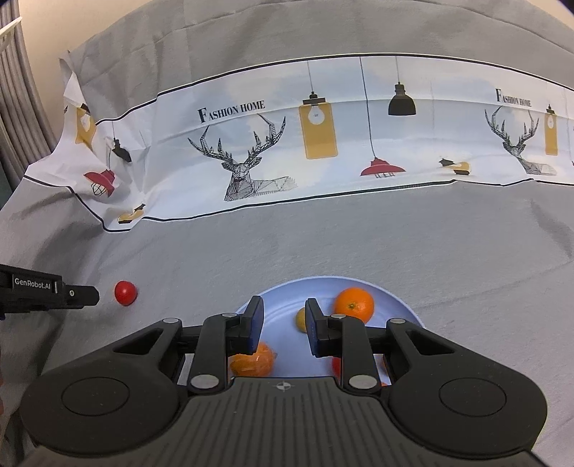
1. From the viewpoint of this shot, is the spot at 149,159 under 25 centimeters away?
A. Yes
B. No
B
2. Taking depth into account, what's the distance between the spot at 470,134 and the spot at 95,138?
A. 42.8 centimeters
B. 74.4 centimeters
B
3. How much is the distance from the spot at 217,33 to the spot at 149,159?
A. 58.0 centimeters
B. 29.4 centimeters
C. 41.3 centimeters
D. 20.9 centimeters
B
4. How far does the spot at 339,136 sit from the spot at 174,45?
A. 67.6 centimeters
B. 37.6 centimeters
B
